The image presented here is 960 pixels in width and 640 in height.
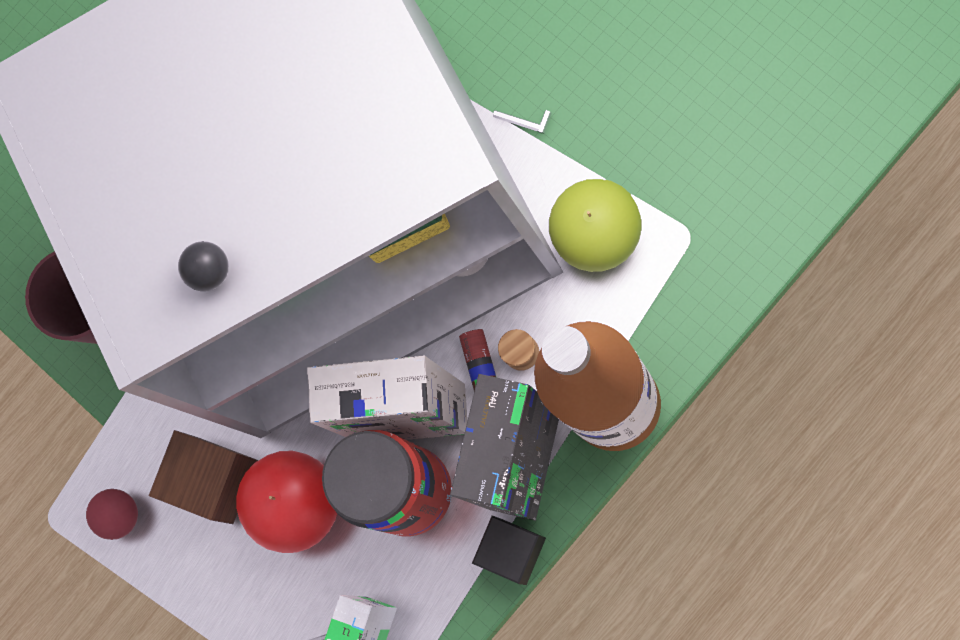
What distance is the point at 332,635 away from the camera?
4.526 ft

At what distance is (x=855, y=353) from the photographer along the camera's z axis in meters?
2.37

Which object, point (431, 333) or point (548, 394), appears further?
point (431, 333)

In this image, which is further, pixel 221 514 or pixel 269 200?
pixel 221 514

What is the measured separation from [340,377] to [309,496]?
5.18 inches

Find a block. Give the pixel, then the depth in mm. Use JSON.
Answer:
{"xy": [508, 550], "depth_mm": 1412}

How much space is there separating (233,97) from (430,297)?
0.33 meters

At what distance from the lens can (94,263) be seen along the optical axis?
1.22m

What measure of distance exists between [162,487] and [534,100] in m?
0.45

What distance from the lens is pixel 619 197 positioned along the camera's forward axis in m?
1.43

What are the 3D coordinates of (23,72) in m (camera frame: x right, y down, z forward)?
(-0.321, -0.174, 1.255)

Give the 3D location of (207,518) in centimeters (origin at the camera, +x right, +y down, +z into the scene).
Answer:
(-22.1, 16.1, 144.5)

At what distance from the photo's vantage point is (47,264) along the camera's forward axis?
4.811ft

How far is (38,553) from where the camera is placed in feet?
8.30

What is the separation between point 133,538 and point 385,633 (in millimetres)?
237

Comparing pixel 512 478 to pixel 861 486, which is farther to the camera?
pixel 861 486

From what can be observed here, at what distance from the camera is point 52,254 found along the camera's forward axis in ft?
4.79

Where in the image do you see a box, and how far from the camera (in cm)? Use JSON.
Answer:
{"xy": [388, 398], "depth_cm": 132.9}

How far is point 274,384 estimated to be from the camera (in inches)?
59.22
